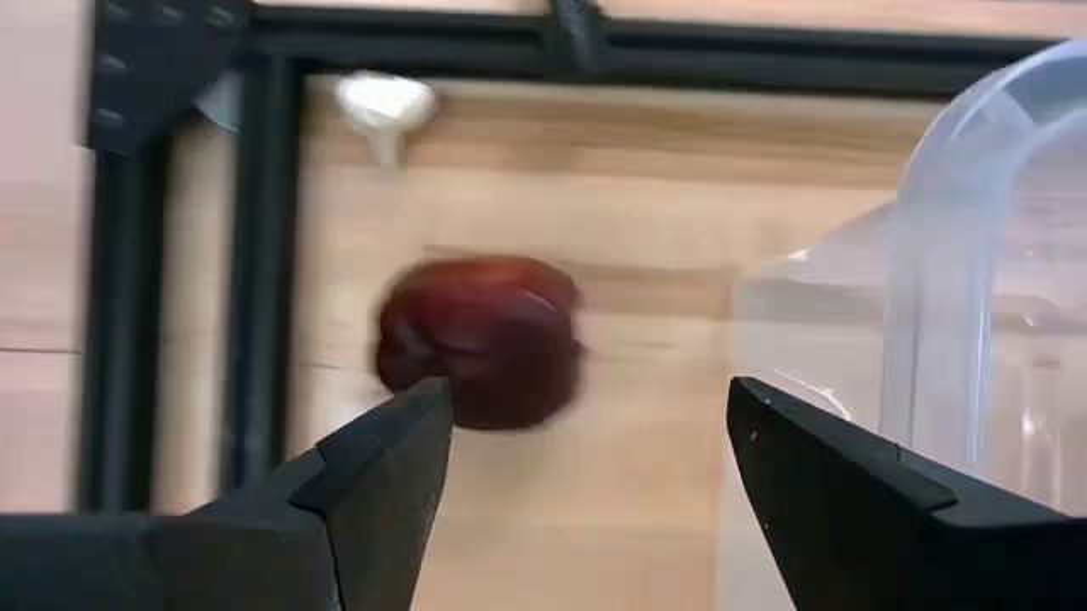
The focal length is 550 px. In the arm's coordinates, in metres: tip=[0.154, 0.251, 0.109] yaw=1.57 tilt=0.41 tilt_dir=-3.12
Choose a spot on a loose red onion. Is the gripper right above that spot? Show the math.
Loose red onion: at (481, 340)
Where the gripper would land: (581, 382)
Offset right in the image ≈ -0.032 m
Offset up in the image ≈ 0.014 m
Image right, in the arm's axes = (cos(yaw), sin(yaw)) = (cos(1.57), sin(1.57)) = (0.001, 1.000)
Image up, in the arm's axes = (-sin(yaw), cos(yaw)) = (-1.000, 0.001)
Move = offset right × image right + offset up × image up = -0.032 × (0.001, 1.000) + 0.014 × (-1.000, 0.001) = (-0.014, -0.032) m
Target = tip + move = (0.154, 0.251) + (-0.014, -0.032) = (0.140, 0.219) m
Length of the move = √((-0.014)² + (-0.032)²) = 0.035 m
Lined up (within 0.02 m)? 0.035 ≥ 0.02, so no
